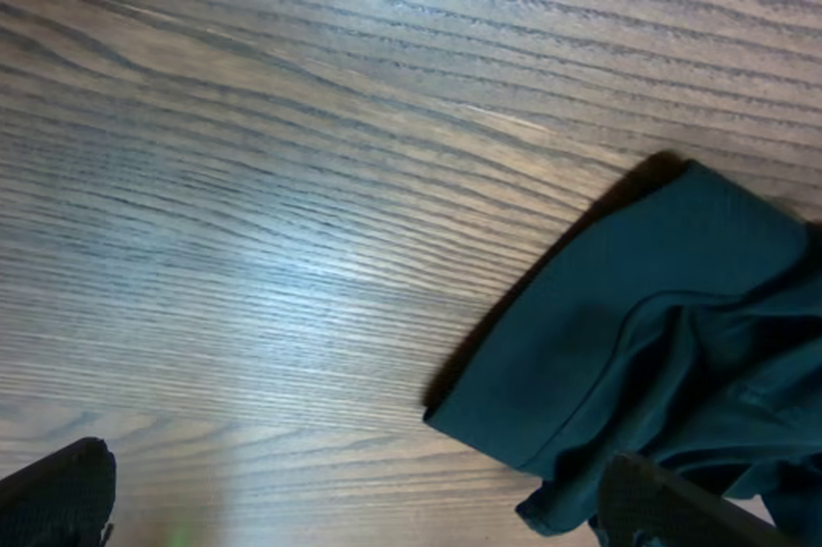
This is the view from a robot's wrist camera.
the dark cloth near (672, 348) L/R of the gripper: right
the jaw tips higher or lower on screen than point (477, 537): higher
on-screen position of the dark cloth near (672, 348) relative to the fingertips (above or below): above
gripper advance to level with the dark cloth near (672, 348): 12 centimetres
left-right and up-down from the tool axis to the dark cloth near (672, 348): 14 centimetres to the right and 5 centimetres down
